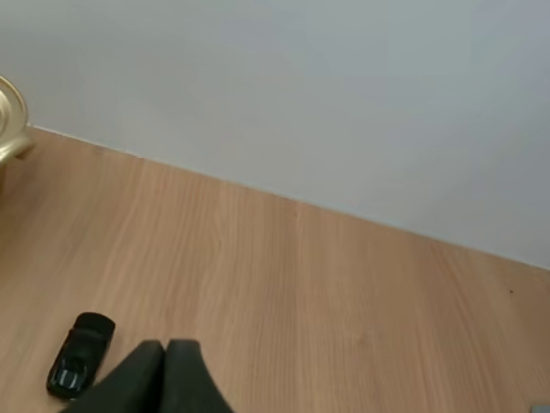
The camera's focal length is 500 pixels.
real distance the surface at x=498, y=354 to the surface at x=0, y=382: 41 cm
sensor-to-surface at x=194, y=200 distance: 49 cm
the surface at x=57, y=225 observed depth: 41 cm
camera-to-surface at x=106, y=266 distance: 39 cm
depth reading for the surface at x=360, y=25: 43 cm
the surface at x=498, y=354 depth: 46 cm
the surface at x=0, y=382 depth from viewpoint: 29 cm
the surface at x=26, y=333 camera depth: 32 cm
